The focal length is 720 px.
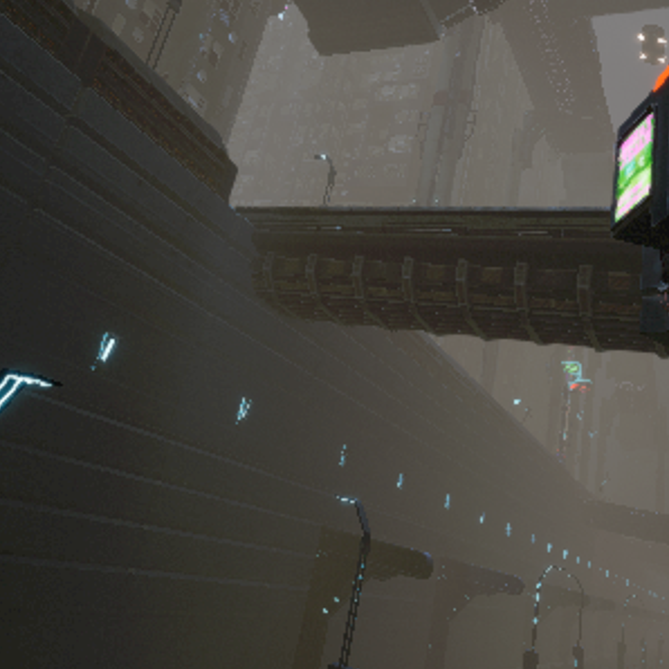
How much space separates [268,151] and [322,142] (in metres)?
6.95

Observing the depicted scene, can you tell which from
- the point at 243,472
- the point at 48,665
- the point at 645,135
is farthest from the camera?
the point at 243,472

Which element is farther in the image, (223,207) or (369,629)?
(369,629)

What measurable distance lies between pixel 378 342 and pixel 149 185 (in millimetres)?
13432

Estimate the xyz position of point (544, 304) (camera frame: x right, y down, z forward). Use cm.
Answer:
(457, -79, 1607)

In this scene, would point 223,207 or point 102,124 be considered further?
point 223,207

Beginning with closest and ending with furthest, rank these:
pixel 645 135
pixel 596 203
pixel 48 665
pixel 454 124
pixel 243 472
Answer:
pixel 645 135, pixel 48 665, pixel 243 472, pixel 454 124, pixel 596 203

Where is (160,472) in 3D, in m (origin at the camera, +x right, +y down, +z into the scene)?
(-4.10, 3.05, 17.58)

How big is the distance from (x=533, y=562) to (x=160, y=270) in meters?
43.7

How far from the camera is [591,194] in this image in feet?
228

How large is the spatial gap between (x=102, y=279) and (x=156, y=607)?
785cm

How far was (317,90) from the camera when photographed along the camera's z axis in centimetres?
7142

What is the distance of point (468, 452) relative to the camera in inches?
1489

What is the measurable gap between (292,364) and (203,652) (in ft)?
25.1

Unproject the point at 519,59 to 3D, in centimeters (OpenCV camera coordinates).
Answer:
(1482, -2208, 5485)

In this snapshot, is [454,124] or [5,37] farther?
[454,124]

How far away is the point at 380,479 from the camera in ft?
95.5

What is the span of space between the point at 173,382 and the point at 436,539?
66.3ft

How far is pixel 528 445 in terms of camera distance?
50.7 metres

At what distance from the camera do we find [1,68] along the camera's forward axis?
40.5 ft

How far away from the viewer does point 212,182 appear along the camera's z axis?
1888 centimetres

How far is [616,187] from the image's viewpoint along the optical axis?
6.93 m

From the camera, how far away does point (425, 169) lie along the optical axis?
1682 inches
